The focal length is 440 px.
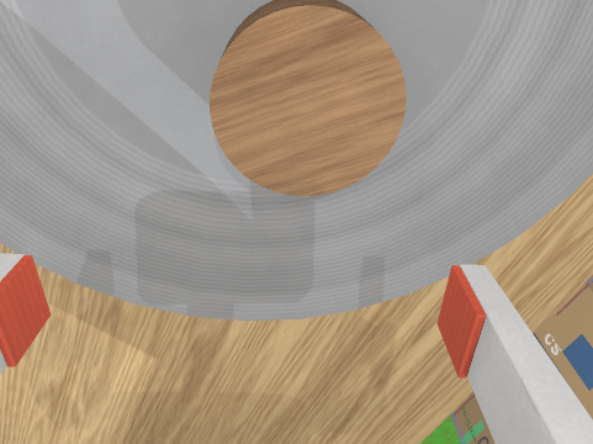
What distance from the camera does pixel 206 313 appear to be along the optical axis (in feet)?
0.596

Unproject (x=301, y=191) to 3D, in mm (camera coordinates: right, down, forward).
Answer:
(1, -10, 143)

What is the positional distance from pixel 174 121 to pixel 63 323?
0.126 meters

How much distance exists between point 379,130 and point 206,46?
0.207ft

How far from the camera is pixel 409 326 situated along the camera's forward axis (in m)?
0.225

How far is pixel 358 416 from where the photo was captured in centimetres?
26.5

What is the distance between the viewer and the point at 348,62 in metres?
0.121

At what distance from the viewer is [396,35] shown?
5.62 inches

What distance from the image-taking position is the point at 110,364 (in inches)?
9.15

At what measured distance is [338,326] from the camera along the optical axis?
0.731 ft

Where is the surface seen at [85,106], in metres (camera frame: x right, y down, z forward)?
(-0.074, -0.041, 0.152)

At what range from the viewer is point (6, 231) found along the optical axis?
0.157 m
